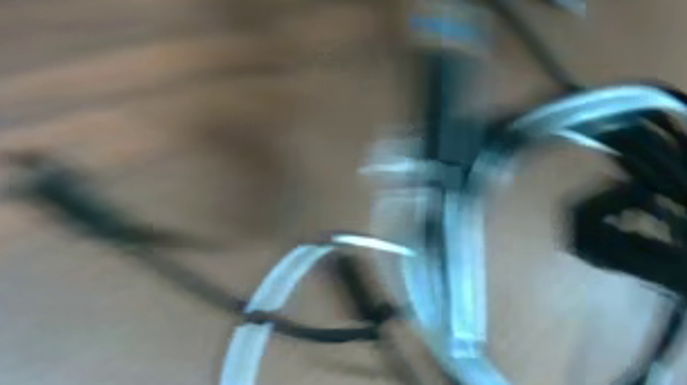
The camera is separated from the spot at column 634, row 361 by 41.4 cm.
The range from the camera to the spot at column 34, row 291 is 20.5 cm.
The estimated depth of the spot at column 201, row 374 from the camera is 23.5 cm.
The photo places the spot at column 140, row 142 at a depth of 22.5 cm.
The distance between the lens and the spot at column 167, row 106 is 23.0 cm.
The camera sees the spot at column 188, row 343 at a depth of 23.3 cm.
